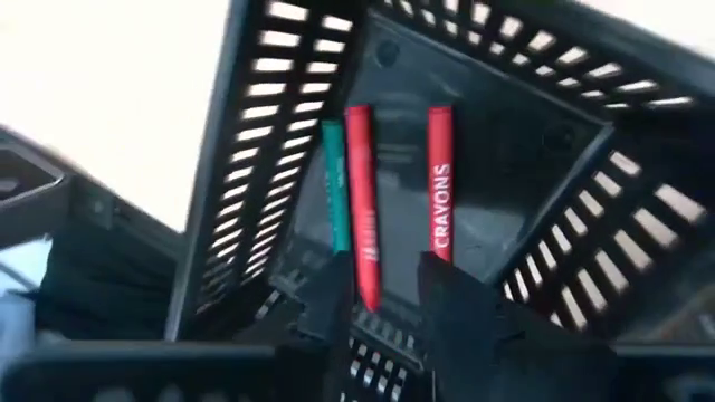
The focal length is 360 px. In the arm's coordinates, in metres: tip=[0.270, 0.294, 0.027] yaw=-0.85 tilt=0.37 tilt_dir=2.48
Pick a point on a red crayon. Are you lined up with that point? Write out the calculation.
Red crayon: pixel (361, 166)
Where the gripper would land: (415, 215)
Offset right in the image ~ -0.020 m
Offset up in the image ~ 0.020 m
Image right, in the arm's axes = (cos(yaw), sin(yaw)) = (cos(-0.85), sin(-0.85)) = (0.660, -0.751)
Image up, in the arm's axes = (-sin(yaw), cos(yaw)) = (0.751, 0.660)
Move = offset right * image right + offset up * image up = -0.020 * (0.660, -0.751) + 0.020 * (0.751, 0.660) = (0.002, 0.028) m
Goal = tip + move = (0.270, 0.294) + (0.002, 0.028) = (0.272, 0.322) m
Length of the move = sqrt(0.002**2 + 0.028**2) = 0.028 m
Lined up (within 0.02 m)? 0.028 >= 0.02, so no
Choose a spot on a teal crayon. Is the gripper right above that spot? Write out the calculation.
Teal crayon: pixel (333, 133)
Where the gripper would land: (415, 215)
Offset right in the image ~ -0.030 m
Offset up in the image ~ 0.031 m
Image right, in the arm's axes = (cos(yaw), sin(yaw)) = (cos(-0.85), sin(-0.85)) = (0.660, -0.751)
Image up, in the arm's axes = (-sin(yaw), cos(yaw)) = (0.751, 0.660)
Move = offset right * image right + offset up * image up = -0.030 * (0.660, -0.751) + 0.031 * (0.751, 0.660) = (0.003, 0.043) m
Goal = tip + move = (0.270, 0.294) + (0.003, 0.043) = (0.273, 0.337) m
Length of the move = sqrt(0.003**2 + 0.043**2) = 0.043 m
Lined up (within 0.02 m)? 0.043 >= 0.02, so no
